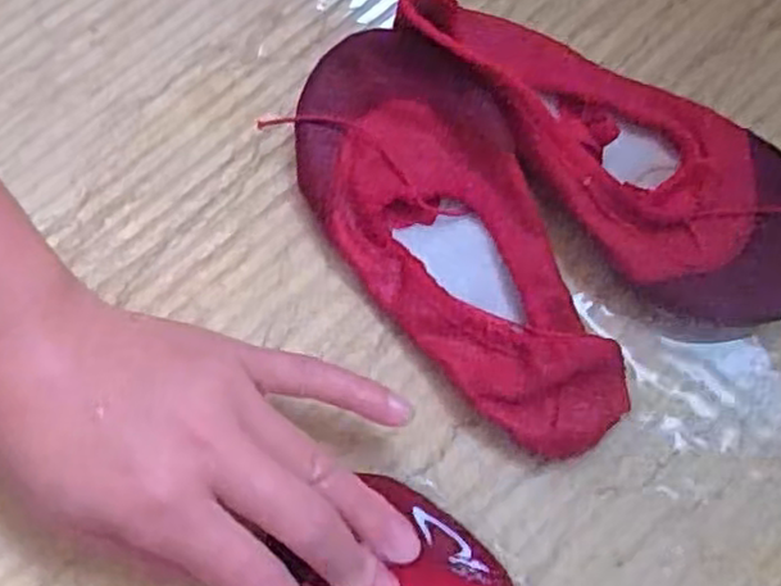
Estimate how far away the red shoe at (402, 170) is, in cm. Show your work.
Edges: (341, 41), (575, 455)
Physical size across the view: about 17.7 cm
Size in the image = sqrt((575 - 341)^2 + (455 - 41)^2) = 476 px
Focal length: about 850 px
Distance = focal length * physical size / size in the image = 850 * 17.7 / 476 = 31.6 cm
